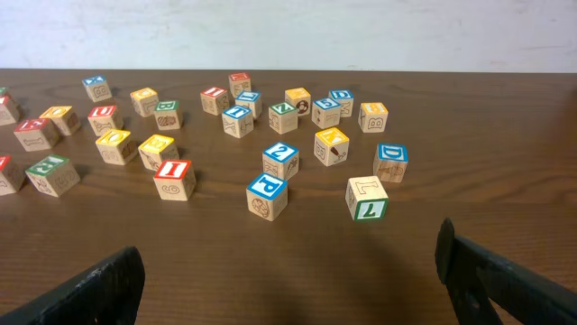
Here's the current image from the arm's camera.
jaw tips to the yellow block near column 331, row 135 forward along the gripper's pointing direction (metres):
0.256
the cube near column 281, row 154 distance from fingertips (metres):
0.227
the yellow block near column 331, row 135 left-right offset from the fingertips (metres; positive means left):
-0.052
